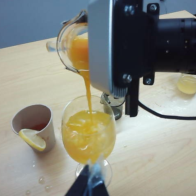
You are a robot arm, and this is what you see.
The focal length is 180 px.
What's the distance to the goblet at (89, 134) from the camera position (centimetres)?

22.7cm.

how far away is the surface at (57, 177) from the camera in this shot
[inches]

Around 15.0in.

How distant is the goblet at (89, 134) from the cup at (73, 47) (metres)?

roughly 0.105m

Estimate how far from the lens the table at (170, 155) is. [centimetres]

About 40.0cm.

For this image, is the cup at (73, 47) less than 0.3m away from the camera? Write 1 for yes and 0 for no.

1

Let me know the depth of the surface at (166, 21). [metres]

Its depth is about 0.186m.

